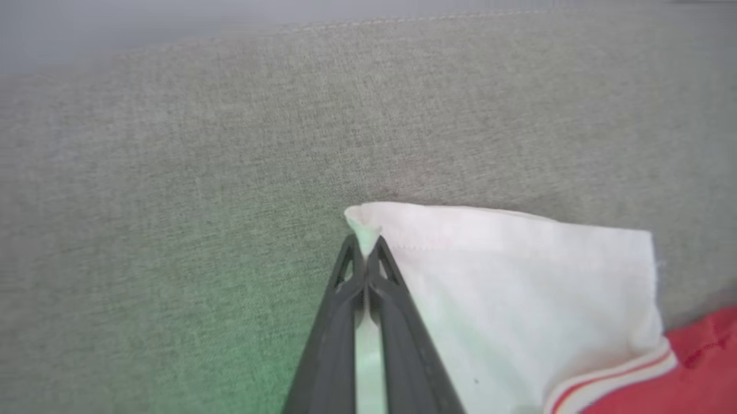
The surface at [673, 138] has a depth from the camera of 16.3 cm.
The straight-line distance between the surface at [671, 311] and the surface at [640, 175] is 7.5 cm.
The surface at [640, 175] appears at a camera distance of 15.7 cm.
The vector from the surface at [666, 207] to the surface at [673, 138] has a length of 4.5 cm.
